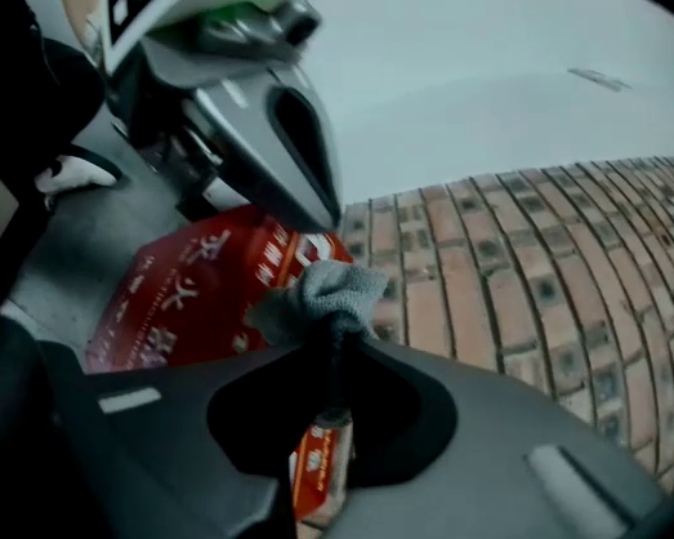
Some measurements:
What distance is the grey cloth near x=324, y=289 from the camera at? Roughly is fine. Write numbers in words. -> twelve centimetres
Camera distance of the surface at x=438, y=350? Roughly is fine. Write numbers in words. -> twenty-three centimetres
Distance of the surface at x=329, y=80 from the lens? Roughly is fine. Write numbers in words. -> thirty centimetres
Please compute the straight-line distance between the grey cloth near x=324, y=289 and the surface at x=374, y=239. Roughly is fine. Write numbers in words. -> twenty-eight centimetres
